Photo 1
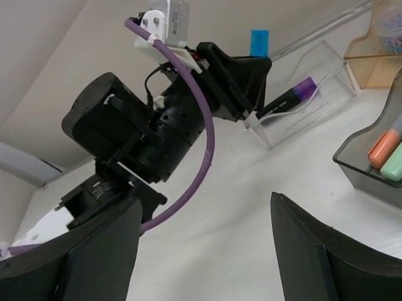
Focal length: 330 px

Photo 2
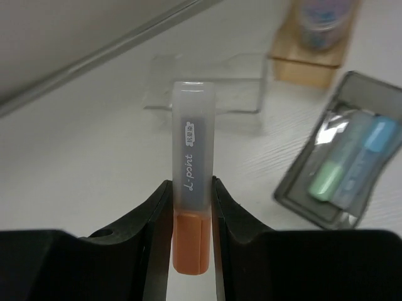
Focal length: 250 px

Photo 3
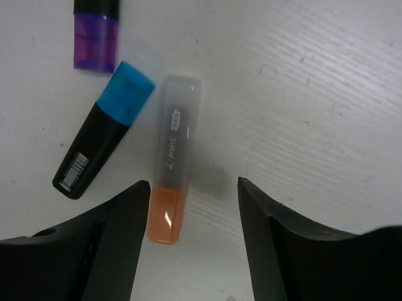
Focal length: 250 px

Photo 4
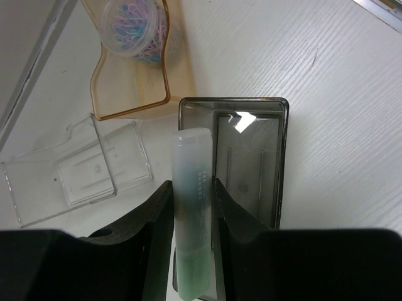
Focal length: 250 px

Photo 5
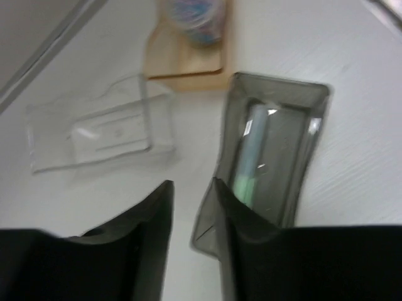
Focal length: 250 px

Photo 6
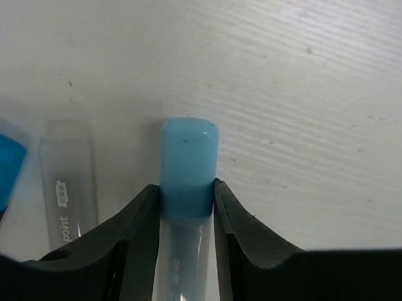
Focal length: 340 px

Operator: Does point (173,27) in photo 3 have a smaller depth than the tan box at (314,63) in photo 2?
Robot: Yes.
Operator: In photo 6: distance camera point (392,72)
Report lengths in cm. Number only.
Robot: 16.1
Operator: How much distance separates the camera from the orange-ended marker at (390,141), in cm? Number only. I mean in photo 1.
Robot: 36.7
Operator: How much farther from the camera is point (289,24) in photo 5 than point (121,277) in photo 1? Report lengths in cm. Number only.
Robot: 14.1
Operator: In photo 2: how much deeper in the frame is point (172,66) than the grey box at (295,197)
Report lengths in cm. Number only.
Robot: 9.9
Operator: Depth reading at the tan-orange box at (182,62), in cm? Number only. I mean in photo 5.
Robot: 29.6
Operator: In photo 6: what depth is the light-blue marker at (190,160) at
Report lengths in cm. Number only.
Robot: 14.0
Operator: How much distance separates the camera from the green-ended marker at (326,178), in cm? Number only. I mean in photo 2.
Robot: 28.2
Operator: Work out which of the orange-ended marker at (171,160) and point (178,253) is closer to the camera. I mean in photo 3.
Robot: orange-ended marker at (171,160)
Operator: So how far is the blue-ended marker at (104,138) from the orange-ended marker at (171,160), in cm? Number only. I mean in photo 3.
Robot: 4.7
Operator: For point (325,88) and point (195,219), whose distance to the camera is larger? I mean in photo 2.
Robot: point (325,88)
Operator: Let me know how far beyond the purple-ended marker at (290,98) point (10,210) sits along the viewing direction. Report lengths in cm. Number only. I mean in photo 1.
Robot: 41.1
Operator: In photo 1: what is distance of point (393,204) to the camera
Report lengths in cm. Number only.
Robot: 34.5
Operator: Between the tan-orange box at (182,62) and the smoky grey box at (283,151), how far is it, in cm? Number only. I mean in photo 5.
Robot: 15.5
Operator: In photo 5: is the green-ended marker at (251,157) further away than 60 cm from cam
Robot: No.
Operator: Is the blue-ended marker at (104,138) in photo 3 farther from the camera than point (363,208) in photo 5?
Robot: No.
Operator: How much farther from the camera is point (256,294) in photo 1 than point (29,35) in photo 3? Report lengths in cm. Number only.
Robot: 21.9
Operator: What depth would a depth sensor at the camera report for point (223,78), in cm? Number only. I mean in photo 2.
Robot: 37.3
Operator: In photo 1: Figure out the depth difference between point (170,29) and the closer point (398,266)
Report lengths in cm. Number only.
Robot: 24.4
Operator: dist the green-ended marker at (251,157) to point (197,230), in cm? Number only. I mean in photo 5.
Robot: 10.5
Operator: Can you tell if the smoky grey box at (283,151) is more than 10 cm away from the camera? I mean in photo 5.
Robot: Yes.
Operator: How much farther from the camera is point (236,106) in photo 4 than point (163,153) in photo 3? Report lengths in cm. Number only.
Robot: 4.1
